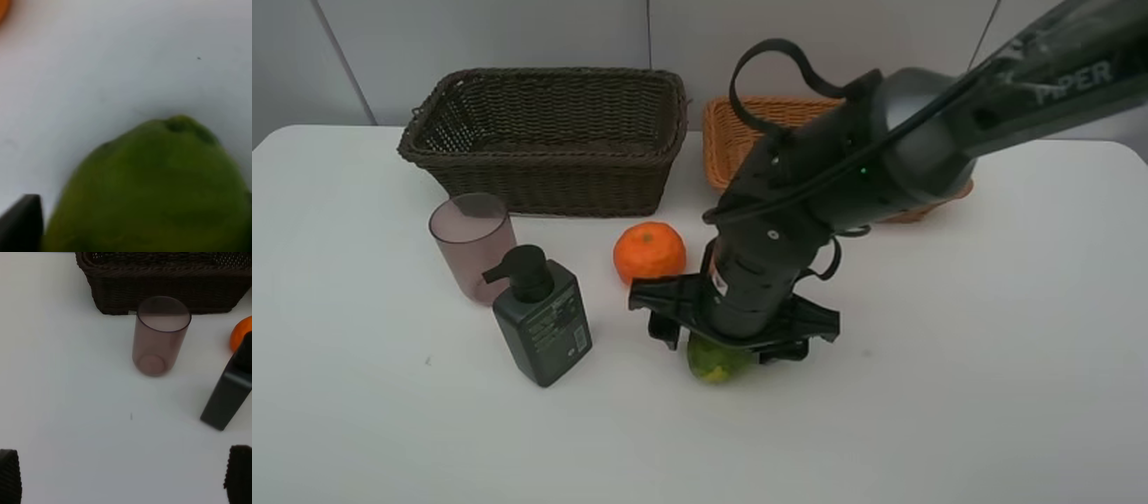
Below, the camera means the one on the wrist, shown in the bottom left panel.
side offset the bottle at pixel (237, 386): 5.1 inches right
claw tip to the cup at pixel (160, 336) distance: 11.0 inches
